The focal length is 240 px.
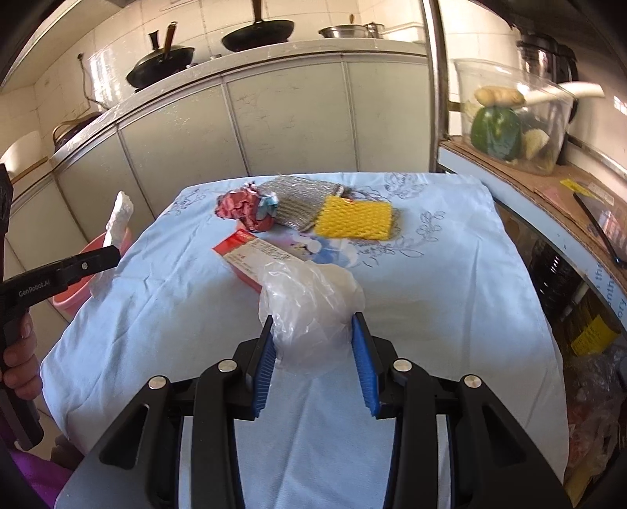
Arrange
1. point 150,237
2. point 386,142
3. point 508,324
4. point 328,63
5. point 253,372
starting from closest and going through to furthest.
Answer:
point 253,372, point 508,324, point 150,237, point 328,63, point 386,142

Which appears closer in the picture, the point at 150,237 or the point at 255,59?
the point at 150,237

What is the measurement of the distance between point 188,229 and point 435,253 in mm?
319

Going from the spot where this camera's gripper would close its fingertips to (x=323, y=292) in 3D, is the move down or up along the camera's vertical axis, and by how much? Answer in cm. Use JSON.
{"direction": "up", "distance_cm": 2.1}

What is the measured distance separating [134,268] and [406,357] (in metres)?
0.34

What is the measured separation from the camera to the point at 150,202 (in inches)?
28.03

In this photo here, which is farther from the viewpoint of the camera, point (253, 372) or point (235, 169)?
point (235, 169)

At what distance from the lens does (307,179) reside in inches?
12.63

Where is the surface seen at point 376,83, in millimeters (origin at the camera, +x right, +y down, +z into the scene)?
(218, -612, 660)

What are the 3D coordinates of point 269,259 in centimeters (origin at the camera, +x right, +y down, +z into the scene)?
(-3.9, 0.1, 20.5)

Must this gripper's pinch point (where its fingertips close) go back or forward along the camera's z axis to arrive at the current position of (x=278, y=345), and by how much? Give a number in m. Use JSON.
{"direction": "back", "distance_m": 0.025}

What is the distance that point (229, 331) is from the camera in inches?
7.16

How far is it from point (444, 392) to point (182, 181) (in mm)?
871

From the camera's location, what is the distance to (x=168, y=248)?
0.959 ft

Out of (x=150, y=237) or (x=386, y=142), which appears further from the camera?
(x=386, y=142)

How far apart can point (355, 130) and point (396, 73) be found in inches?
11.28

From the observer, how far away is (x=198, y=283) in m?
0.23

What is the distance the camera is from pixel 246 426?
122mm

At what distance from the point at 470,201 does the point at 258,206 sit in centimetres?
24.8

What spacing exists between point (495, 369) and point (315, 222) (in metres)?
0.23

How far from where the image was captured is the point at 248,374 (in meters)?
0.07

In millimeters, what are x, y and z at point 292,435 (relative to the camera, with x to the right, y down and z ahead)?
(-13, 106, 116)

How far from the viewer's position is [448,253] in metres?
0.21

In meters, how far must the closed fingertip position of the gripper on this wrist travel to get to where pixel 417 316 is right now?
0.09

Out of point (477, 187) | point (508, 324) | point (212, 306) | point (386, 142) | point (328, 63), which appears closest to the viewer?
point (508, 324)

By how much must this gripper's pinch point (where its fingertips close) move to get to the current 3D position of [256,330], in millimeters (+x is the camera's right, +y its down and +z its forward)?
(-46, 20, 51)

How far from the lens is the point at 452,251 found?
0.21 metres
